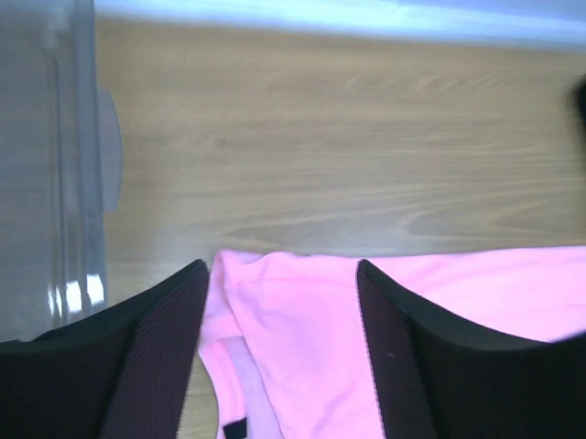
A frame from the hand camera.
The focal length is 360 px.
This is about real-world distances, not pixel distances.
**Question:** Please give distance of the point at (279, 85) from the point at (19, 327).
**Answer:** Roughly 33.9 cm.

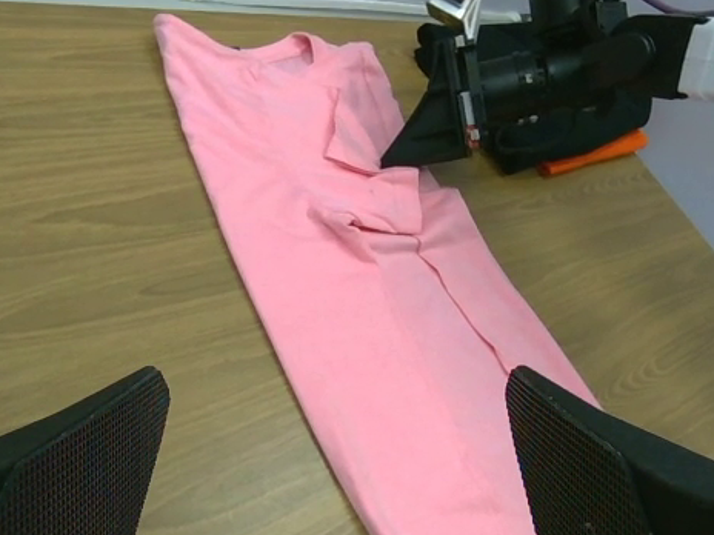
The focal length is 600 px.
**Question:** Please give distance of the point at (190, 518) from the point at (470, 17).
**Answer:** Roughly 47.4 cm.

